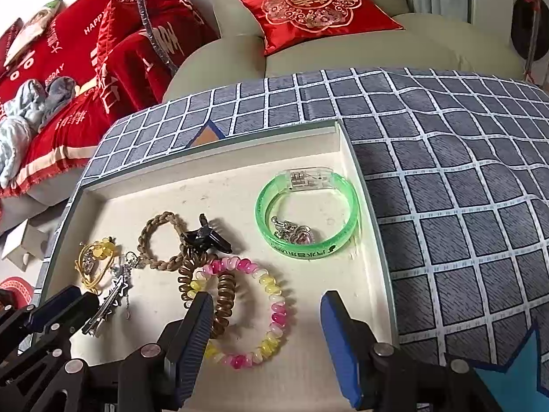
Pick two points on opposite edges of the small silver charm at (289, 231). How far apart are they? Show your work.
Real size ≈ 2.9 cm
Edge pixels: (274, 227), (314, 239)
Size in pixels = √((314 - 274)² + (239 - 227)²) = 42 px
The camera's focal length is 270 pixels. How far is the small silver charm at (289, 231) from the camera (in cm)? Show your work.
Distance = focal length · real size / size in pixels = 270 · 2.9 / 42 = 18.6 cm
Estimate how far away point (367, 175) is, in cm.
20.8
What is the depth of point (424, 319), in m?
0.141
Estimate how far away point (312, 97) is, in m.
0.286
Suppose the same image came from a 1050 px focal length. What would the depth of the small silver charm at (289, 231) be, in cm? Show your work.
Distance = focal length · real size / size in pixels = 1050 · 2.9 / 42 = 72.5 cm
